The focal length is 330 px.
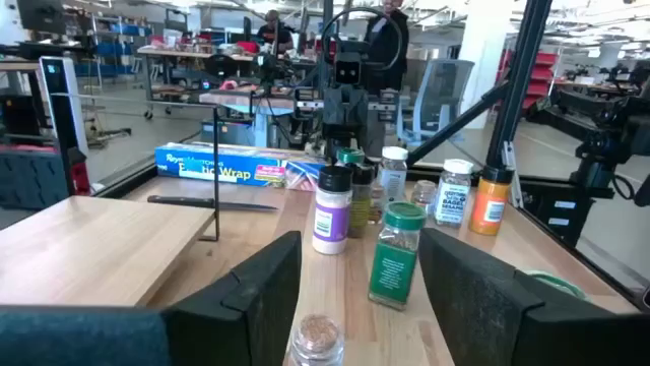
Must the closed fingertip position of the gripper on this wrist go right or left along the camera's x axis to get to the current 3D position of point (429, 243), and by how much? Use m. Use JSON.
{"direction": "right", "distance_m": 0.020}

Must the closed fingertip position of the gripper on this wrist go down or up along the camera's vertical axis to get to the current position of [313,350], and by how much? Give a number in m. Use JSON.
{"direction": "down", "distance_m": 0.092}

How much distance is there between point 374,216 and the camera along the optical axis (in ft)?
1.74

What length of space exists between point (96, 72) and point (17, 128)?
150.6 cm

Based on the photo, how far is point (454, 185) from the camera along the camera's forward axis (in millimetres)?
517

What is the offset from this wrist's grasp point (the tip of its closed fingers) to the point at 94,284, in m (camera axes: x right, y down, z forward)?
(-0.210, 0.065, 0.171)

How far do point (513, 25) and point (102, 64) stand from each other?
195.08 inches

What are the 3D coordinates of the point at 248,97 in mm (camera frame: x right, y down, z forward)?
(-493, -555, 2051)

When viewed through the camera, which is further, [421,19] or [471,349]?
[421,19]

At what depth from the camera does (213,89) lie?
2167mm

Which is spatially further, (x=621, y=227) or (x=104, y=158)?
(x=104, y=158)

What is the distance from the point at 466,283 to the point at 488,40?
4.57 metres

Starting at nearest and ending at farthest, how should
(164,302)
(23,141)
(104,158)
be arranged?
(164,302), (23,141), (104,158)

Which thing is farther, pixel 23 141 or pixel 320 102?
pixel 23 141

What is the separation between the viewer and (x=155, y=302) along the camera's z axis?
0.33 m

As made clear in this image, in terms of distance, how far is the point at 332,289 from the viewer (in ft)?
1.21

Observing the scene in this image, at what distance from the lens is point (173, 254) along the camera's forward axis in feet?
1.08

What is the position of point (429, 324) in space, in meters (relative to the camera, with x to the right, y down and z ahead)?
(0.102, 0.139, 0.329)

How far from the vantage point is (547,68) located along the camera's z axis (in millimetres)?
3988

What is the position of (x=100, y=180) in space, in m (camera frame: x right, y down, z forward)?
(-1.765, -0.045, 2.533)

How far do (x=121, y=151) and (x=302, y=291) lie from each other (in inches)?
137.58

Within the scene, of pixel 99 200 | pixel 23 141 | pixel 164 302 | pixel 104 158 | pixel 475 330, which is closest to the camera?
pixel 475 330

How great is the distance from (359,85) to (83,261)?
0.45m

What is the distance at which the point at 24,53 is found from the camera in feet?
9.72

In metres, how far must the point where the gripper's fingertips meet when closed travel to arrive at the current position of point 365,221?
0.38

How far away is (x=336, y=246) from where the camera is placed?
0.43m

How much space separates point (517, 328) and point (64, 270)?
361mm
